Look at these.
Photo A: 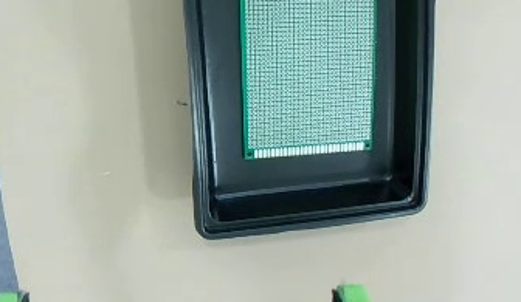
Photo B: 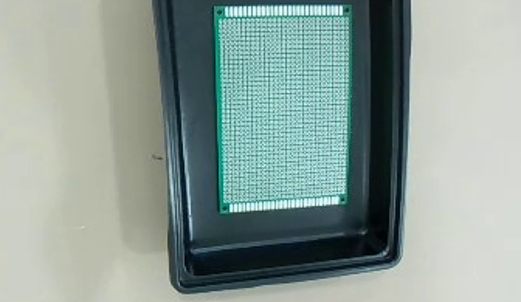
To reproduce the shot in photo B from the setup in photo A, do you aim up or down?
up
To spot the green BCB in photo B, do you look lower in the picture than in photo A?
yes
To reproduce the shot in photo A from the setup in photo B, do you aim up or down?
down
